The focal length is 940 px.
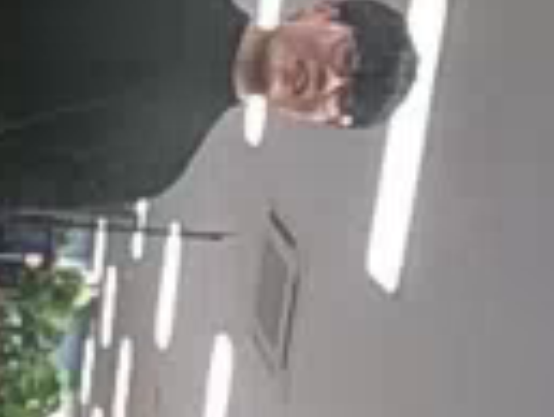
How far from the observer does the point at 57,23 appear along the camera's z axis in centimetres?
122.9

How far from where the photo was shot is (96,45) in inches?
49.26

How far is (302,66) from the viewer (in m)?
1.348

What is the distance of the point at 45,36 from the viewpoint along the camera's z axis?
1226mm

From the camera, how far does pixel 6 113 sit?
48.88 inches

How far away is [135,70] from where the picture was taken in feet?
4.200

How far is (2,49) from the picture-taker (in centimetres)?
121.4
